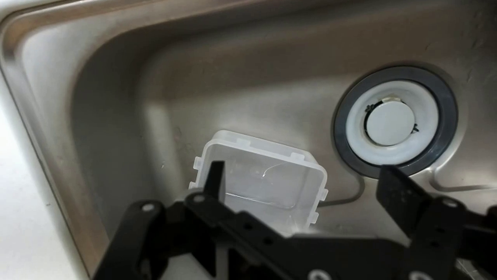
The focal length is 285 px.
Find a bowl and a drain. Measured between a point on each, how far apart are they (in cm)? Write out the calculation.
Bowl: pixel (268, 175), depth ≈ 47.5 cm
Drain: pixel (390, 122), depth ≈ 46.4 cm
Difference in the image plane ≈ 21.7 cm
Depth difference = 47.5 − 46.4 = 1.1 cm
Straight-line distance = √(difference in the image plane² + depth difference²) = √(21.7² + 1.1²) = 21.7 cm
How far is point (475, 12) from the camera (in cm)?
37.6
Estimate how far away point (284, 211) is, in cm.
49.7
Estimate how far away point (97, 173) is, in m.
0.323
